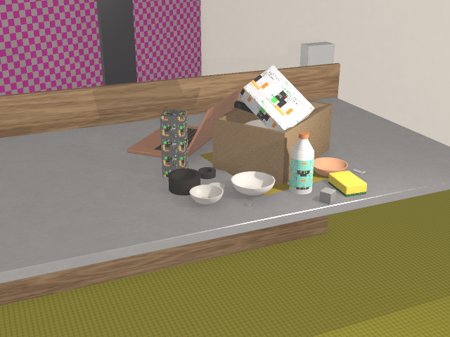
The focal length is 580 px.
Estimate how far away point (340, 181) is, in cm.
174.6
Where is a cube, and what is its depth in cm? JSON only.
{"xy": [328, 195], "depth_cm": 166.9}
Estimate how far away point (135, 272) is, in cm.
266.7
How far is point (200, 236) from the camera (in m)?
1.52
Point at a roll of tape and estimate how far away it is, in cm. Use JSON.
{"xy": [181, 184], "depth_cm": 171.9}
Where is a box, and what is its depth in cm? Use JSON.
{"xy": [275, 100], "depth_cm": 182.0}
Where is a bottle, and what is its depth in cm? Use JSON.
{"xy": [301, 166], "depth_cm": 170.5}
